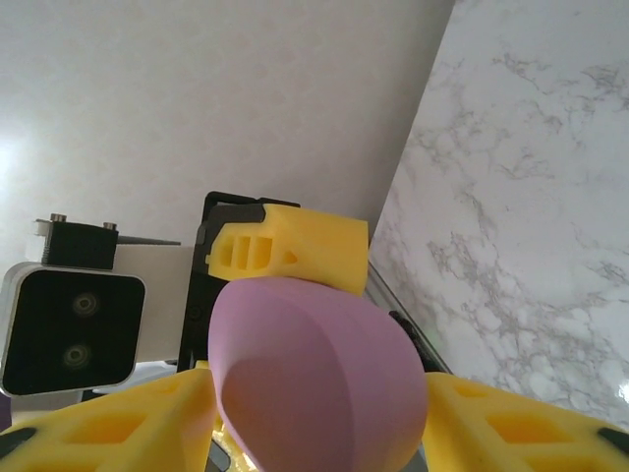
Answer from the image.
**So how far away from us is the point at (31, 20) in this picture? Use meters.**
0.511 m

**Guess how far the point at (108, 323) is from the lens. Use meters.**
0.137 m

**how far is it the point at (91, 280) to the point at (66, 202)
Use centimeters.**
59.2 cm

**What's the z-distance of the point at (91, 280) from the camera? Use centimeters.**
13.4 cm

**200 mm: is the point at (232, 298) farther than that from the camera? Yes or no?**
no

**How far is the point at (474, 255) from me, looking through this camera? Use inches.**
19.2 in

